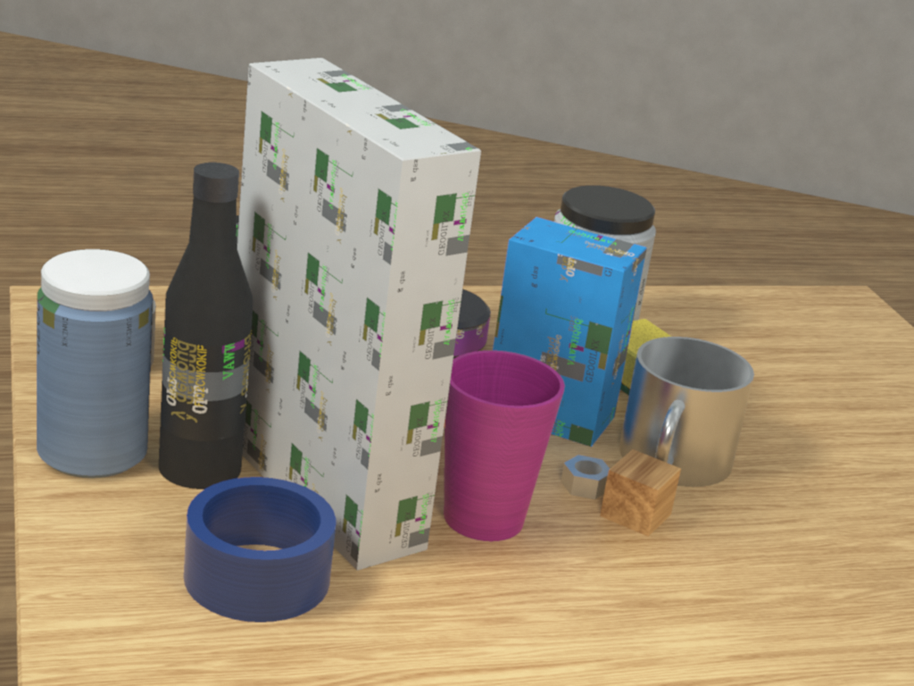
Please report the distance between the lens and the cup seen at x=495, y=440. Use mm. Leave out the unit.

1045

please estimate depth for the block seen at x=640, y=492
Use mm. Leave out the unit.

1114

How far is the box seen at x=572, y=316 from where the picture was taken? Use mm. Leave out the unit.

1193

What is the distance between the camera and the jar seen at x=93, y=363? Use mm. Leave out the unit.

1055

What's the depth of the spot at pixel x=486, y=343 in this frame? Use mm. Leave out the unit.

1363

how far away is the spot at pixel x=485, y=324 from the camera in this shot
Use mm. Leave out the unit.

1341

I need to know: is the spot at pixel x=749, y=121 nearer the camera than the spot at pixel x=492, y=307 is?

No

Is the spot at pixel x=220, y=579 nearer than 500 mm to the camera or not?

No

